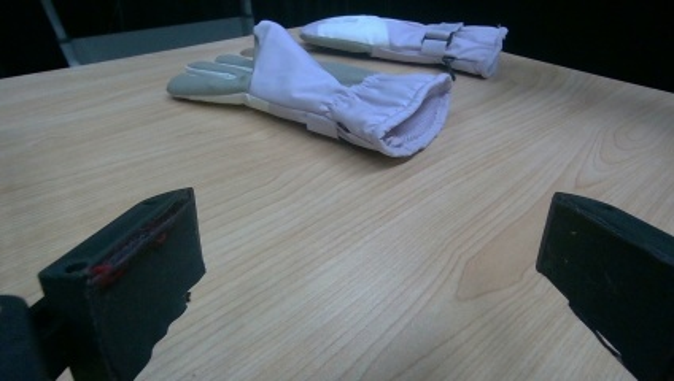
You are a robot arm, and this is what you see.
Query: Please compute the straight-line distance between pixel (x=617, y=57) and pixel (x=364, y=75). Give it in centimeters.
Result: roughly 34.4 centimetres
Query: Pixel (x=267, y=202) and pixel (x=617, y=57): how much farther off is the second one (centimeters)?
Result: Pixel (x=617, y=57) sits 21.3 centimetres further back.
Query: Depth of pixel (x=364, y=75) from the viewer (centimeters)?
Result: Estimated at 30.0 centimetres.
